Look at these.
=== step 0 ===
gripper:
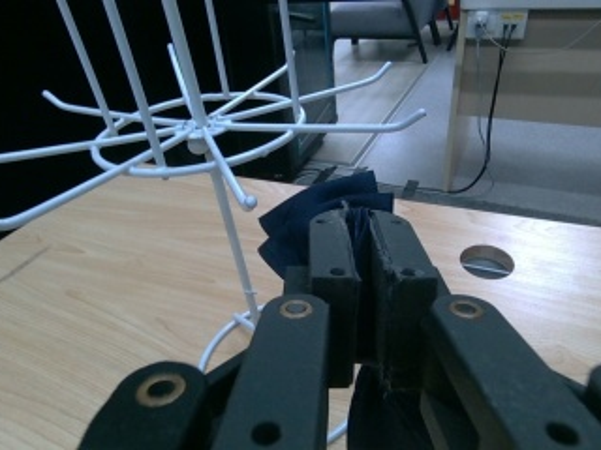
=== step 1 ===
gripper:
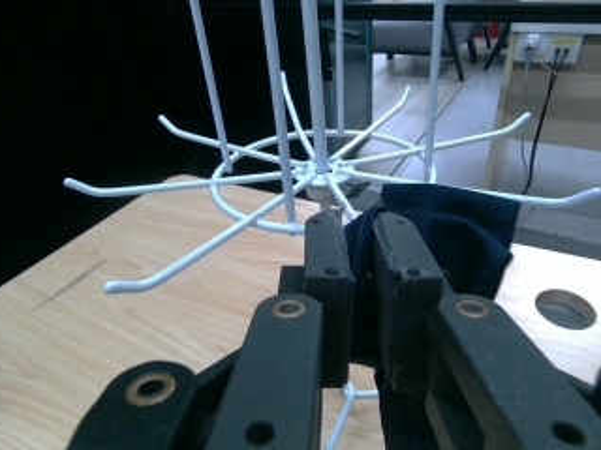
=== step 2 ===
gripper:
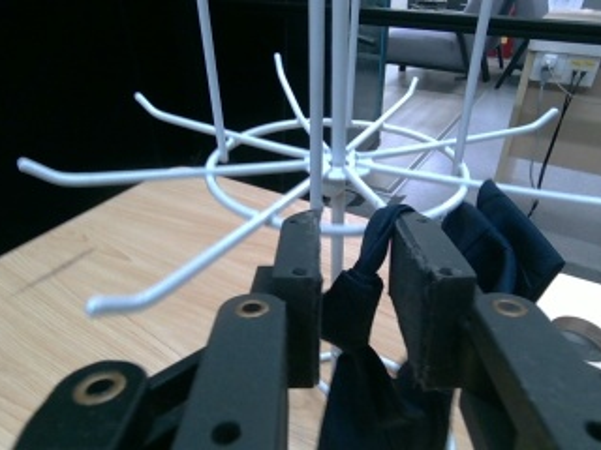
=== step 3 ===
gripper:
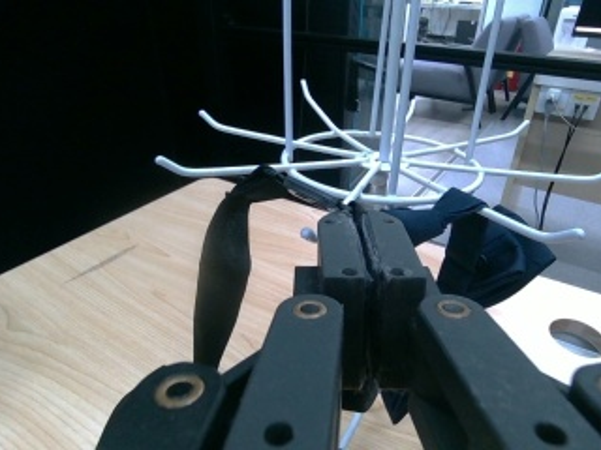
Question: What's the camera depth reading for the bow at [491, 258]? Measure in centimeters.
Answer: 17.4

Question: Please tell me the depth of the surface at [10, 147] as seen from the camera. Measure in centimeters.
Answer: 104.4

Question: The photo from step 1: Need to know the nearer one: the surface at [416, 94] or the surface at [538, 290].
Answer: surface at [538, 290]

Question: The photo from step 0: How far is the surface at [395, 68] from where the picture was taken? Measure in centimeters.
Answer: 295.5

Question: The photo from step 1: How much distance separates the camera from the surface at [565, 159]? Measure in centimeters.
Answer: 186.2

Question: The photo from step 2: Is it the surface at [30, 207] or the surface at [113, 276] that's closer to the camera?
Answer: surface at [113, 276]

